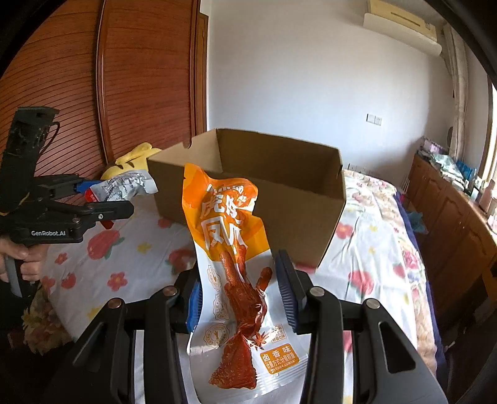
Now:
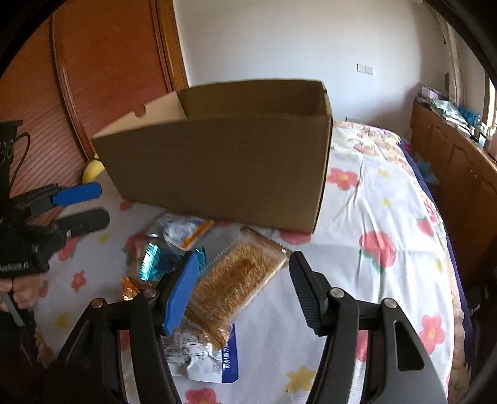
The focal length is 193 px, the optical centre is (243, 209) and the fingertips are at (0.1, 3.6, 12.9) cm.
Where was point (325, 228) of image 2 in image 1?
[326, 265]
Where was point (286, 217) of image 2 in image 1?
[302, 255]
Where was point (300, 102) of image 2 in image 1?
[317, 162]
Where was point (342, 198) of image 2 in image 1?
[339, 245]
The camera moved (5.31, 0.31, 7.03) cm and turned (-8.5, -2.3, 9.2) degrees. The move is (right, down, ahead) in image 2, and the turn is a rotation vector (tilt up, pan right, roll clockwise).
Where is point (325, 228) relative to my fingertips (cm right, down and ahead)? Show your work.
In image 1: (326, 265)
Lens distortion: too large to triangulate
Depth ~ 17.9 cm
Right of the camera ~ 8.2 cm
Down from the camera ~ 1.9 cm
Offset = (right, down, depth) - fingertips = (8.2, 1.9, 17.9) - (0.1, 3.6, 12.9) = (8.1, -1.7, 5.0) cm
Between the fingers? no
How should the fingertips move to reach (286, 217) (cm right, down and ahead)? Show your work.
In image 1: (302, 255)
Lens distortion: too large to triangulate
Depth ~ 16.9 cm
Right of the camera = (x - centre x) * depth / focal length = (286 - 243) * 16.9 / 193 = 3.8 cm
Down from the camera = (y - centre y) * depth / focal length = (217 - 209) * 16.9 / 193 = 0.7 cm
Offset = (right, down, depth) - fingertips = (3.8, 0.7, 16.9) - (0.1, 3.6, 12.9) = (3.7, -2.9, 4.0) cm
Between the fingers? no
